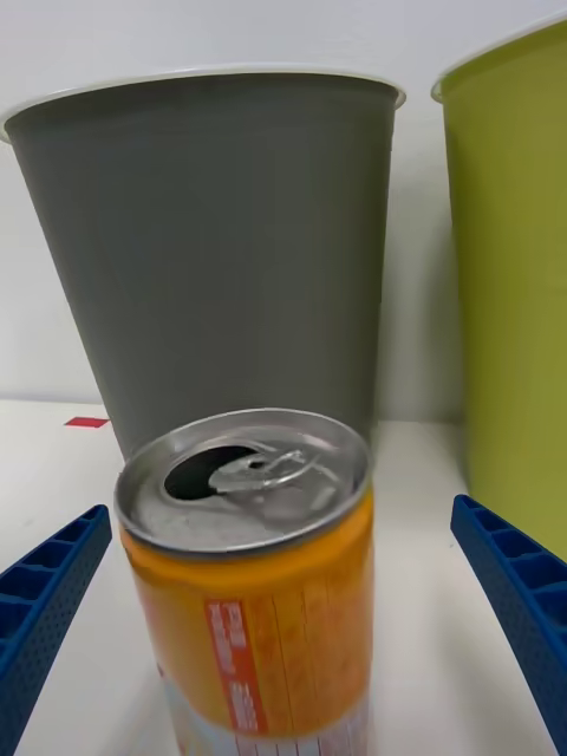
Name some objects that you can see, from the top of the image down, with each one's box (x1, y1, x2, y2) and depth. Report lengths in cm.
green trash bin: [434, 20, 567, 559]; 17.2 cm
gray trash bin: [5, 72, 403, 456]; 19.0 cm
orange soda can: [116, 409, 373, 756]; 7.5 cm
red tape piece: [65, 417, 109, 429]; 46.6 cm

